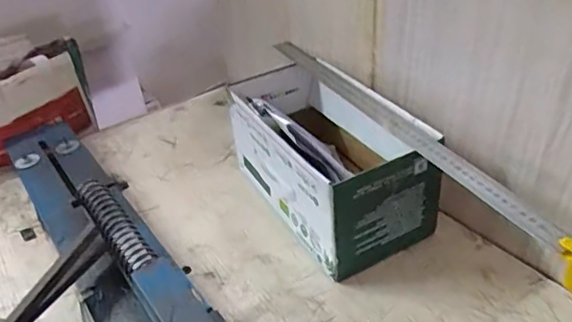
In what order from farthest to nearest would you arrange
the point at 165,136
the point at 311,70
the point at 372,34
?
the point at 165,136, the point at 311,70, the point at 372,34

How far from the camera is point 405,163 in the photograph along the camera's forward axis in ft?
1.753

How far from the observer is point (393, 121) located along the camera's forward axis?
0.581 metres

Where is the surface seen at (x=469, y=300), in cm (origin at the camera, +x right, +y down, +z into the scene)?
(19.3, 14.7, 54.4)

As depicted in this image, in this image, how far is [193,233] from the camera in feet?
2.240

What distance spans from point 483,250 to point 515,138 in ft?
0.470

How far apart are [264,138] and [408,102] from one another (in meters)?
0.189

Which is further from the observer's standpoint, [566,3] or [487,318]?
[487,318]

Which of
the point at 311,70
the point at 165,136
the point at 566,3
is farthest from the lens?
the point at 165,136

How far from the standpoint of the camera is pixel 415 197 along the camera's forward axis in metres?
0.571

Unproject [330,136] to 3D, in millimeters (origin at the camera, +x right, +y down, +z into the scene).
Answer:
(68, -37, 791)

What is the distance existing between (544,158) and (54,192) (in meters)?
0.610

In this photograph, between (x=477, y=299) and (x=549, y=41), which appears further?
(x=477, y=299)

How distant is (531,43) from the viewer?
0.488 meters

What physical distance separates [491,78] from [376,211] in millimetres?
184

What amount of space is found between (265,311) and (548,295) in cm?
30.2

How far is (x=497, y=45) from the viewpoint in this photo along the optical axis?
0.519 m

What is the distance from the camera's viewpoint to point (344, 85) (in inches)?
25.88

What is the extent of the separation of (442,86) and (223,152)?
36.8 cm

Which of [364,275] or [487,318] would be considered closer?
[487,318]

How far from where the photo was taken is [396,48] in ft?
2.103

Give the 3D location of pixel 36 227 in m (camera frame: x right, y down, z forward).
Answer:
(-0.354, 0.094, 0.733)

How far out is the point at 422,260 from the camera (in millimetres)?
596
